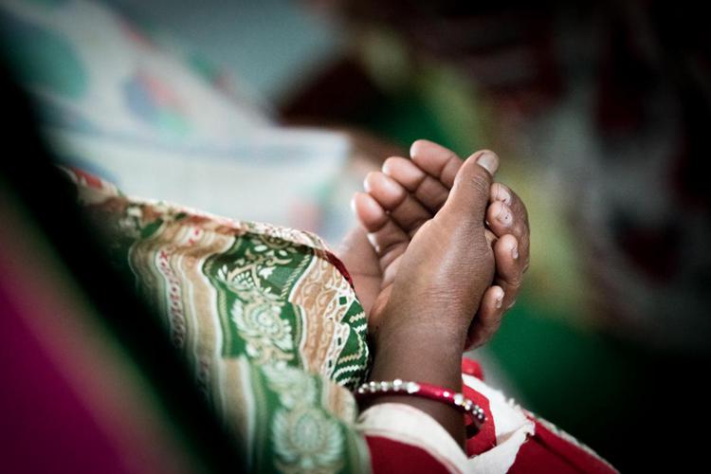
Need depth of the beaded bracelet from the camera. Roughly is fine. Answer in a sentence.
Along the camera's viewing axis, the beaded bracelet is 48 centimeters out.
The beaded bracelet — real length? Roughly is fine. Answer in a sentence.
A ruler laid along the beaded bracelet would read about 6 centimeters.
